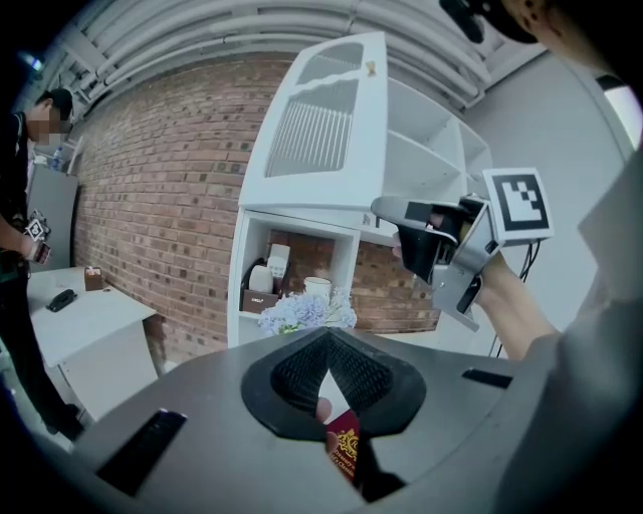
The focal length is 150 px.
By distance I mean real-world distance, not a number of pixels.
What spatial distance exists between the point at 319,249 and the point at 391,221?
50.1 cm

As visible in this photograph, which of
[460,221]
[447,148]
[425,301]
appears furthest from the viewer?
[425,301]

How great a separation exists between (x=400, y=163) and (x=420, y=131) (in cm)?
33.7

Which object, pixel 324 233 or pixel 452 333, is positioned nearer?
pixel 324 233

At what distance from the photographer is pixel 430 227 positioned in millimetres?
135

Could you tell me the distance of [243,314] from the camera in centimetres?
33.4

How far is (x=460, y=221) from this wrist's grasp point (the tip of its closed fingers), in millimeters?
150

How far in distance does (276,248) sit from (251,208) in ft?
0.547

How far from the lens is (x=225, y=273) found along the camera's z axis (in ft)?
1.979

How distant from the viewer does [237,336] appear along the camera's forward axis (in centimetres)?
33.5

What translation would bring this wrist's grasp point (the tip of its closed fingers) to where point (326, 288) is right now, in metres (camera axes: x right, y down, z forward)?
(-0.003, 0.033, 0.282)

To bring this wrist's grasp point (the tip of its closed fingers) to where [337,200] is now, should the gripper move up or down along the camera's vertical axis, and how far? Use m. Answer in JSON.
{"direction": "up", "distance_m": 0.136}

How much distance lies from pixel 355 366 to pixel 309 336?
0.034m

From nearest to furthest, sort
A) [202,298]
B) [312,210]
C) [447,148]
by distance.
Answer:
[312,210], [447,148], [202,298]

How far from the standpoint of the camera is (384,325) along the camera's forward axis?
73.2cm

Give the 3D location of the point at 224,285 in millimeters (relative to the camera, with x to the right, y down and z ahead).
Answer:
(-448, 134, 606)

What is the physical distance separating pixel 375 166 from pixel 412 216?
3.93 inches

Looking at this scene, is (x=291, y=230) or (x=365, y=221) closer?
(x=291, y=230)

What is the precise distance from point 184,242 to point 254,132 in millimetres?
622

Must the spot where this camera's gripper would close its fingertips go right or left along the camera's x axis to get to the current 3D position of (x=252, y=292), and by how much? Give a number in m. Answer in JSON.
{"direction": "left", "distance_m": 0.176}

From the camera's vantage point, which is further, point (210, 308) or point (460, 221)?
point (210, 308)

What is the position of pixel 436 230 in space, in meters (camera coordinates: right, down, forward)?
(0.114, -0.026, 0.133)

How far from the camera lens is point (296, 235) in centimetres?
63.5

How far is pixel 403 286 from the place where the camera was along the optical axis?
730 millimetres

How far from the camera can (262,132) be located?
29.4 centimetres

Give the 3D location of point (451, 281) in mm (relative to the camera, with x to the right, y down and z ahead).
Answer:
(125, 25, 122)

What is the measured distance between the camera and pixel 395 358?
0.064 metres
